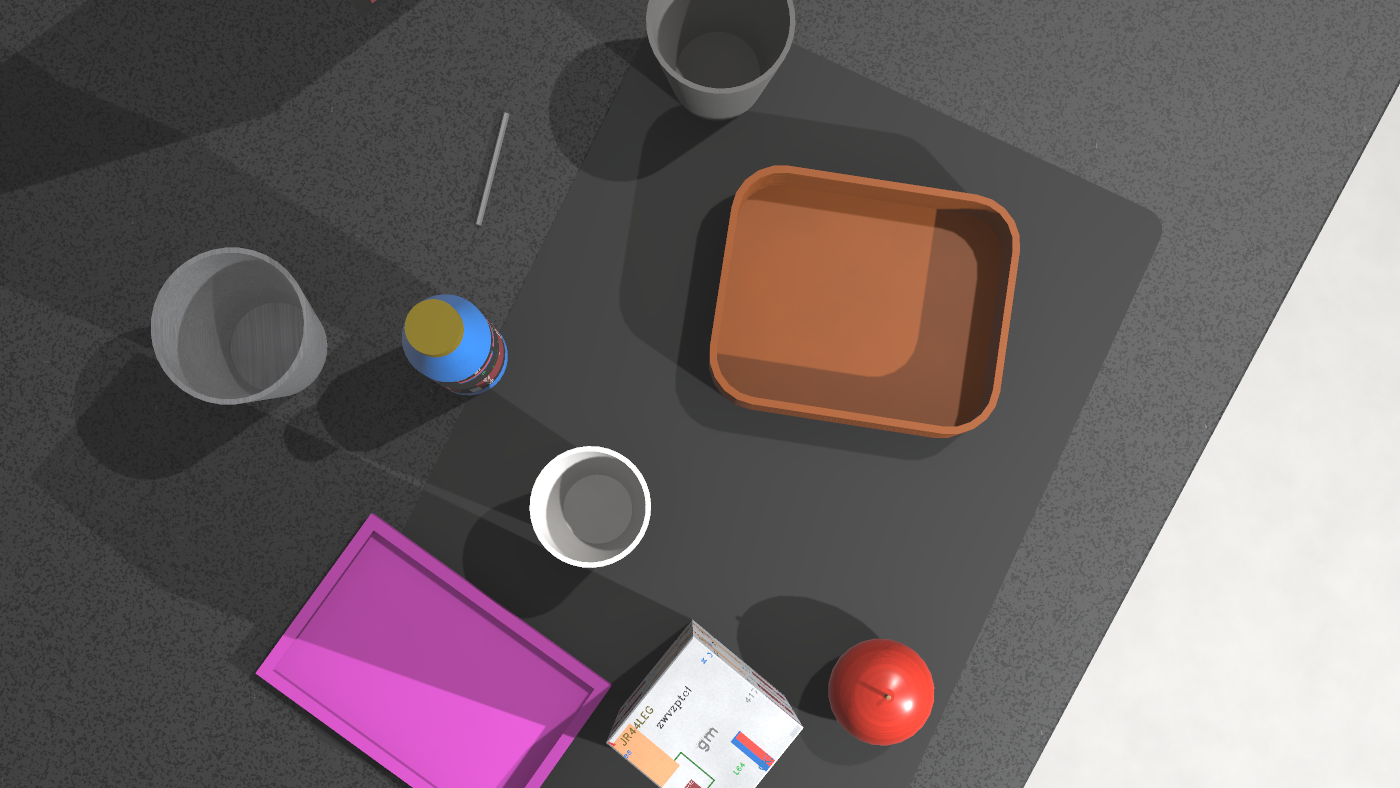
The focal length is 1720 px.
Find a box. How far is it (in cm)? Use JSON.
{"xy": [703, 719], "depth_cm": 86.9}
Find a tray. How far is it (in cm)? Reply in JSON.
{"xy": [430, 671], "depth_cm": 104.6}
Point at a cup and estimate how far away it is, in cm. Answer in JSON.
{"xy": [590, 506], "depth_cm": 105.4}
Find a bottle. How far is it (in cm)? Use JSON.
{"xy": [454, 344], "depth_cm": 91.6}
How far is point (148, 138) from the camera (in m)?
1.076
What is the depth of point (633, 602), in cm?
105.3
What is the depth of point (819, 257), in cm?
106.9
